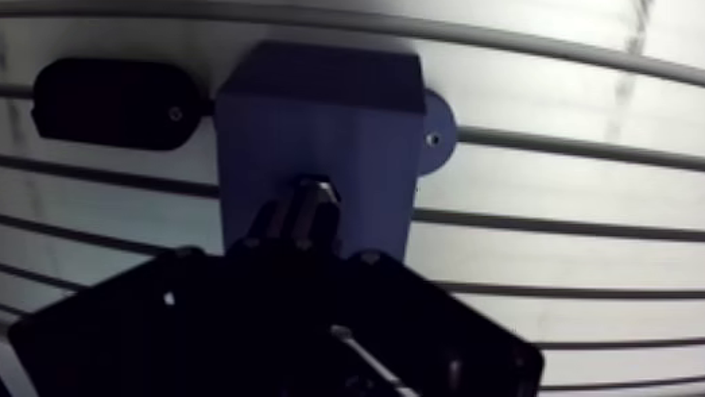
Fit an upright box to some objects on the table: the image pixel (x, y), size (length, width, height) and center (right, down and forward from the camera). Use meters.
- black plastic part: [130, 104]; [0.103, 0.042, 0.018]; [-0.125, -0.048, 0.246] m

